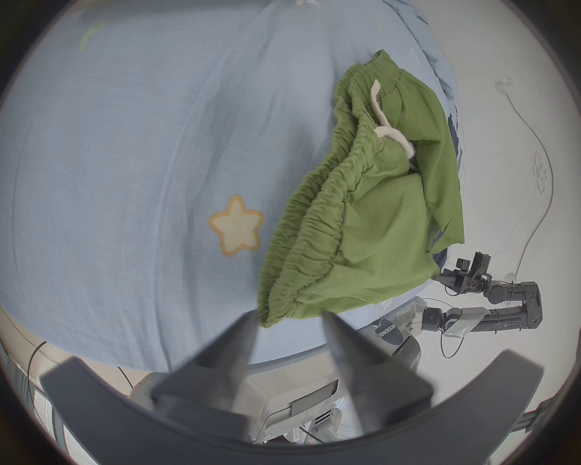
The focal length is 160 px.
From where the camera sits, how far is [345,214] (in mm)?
84

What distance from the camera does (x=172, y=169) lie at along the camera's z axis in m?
0.070

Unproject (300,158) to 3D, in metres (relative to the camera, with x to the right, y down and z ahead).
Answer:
(0.007, -0.055, 0.110)

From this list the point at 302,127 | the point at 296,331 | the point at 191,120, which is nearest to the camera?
the point at 191,120

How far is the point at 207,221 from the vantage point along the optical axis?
0.086 m

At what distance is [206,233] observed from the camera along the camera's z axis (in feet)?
0.287

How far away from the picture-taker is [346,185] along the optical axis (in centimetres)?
7.9

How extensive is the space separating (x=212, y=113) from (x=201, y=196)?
0.050 meters

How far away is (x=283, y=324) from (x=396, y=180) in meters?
0.165

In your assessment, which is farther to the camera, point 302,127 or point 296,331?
point 296,331

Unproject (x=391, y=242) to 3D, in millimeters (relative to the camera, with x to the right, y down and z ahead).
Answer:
(77, 7, 108)

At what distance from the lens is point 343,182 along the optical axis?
7.6 centimetres

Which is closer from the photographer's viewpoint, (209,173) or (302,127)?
(209,173)

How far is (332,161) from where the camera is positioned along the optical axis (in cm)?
8.1

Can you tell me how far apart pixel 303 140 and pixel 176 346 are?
186mm

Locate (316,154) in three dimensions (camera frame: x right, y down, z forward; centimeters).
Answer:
(2.0, -6.2, 11.6)

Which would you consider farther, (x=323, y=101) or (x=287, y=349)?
(x=287, y=349)

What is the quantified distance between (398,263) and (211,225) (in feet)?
0.503

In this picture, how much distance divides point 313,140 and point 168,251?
0.128 metres

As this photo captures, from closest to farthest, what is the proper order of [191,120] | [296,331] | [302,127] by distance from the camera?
[191,120] → [302,127] → [296,331]

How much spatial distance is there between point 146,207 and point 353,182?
4.54 inches

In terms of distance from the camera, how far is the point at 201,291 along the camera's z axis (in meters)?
0.092

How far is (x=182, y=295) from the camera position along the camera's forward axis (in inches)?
3.37
